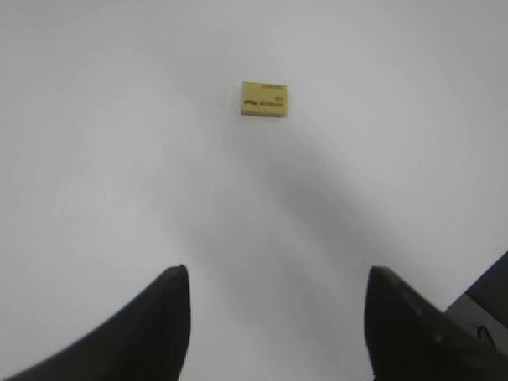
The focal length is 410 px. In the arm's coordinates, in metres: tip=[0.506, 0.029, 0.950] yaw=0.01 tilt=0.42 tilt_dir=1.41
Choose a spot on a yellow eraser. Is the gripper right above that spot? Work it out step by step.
Yellow eraser: pixel (263, 100)
Spot straight below the gripper: (254, 247)
Gap right in the image ≈ 0.005 m
Gap up in the image ≈ 0.104 m
Image right, in the arm's axes = (cos(yaw), sin(yaw)) = (cos(0.01), sin(0.01)) = (1.000, 0.010)
Image up, in the arm's axes = (-sin(yaw), cos(yaw)) = (-0.010, 1.000)
Move = gap right * image right + gap up * image up = 0.005 * (1.000, 0.010) + 0.104 * (-0.010, 1.000) = (0.004, 0.104) m
New position = tip + move = (0.506, 0.029) + (0.004, 0.104) = (0.510, 0.133) m
Distance to move = sqrt(0.004^2 + 0.104^2) = 0.104 m
Lined up (within 0.02 m)? 0.104 >= 0.02, so no
